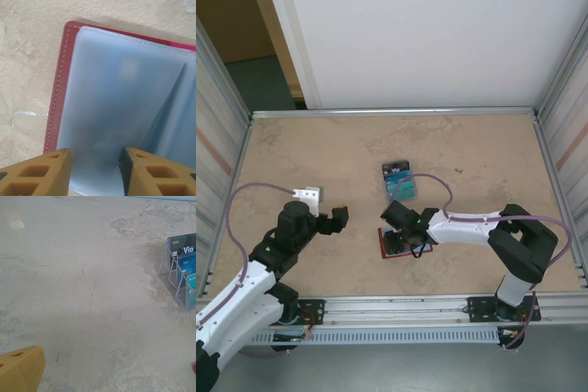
Measured at the fingertips, my distance to the credit cards at <195, 269> is 0.26 m.
